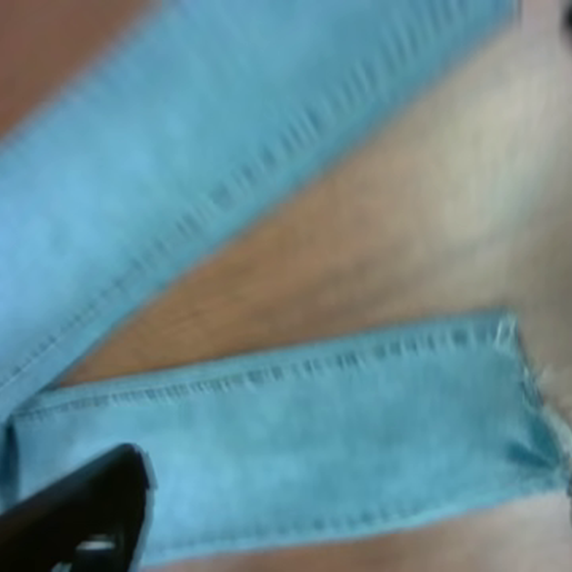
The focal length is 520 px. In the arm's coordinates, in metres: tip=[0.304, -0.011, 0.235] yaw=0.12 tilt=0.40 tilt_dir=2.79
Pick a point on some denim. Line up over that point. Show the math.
Denim: at (367, 434)
Spot straight below the gripper: (503, 248)
Offset right in the image ≈ -0.089 m
Offset up in the image ≈ -0.147 m
Image right, in the arm's axes = (cos(yaw), sin(yaw)) = (cos(0.12), sin(0.12)) = (0.993, 0.120)
Image up, in the arm's axes = (-sin(yaw), cos(yaw)) = (-0.120, 0.993)
Move = offset right × image right + offset up × image up = -0.089 × (0.993, 0.120) + (-0.147) × (-0.120, 0.993) = (-0.071, -0.157) m
New position = tip + move = (0.304, -0.011) + (-0.071, -0.157) = (0.233, -0.168) m
Length of the move = √((-0.071)² + (-0.157)²) = 0.172 m
Lined up to begin with (within 0.02 m)? 0.172 ≥ 0.02, so no
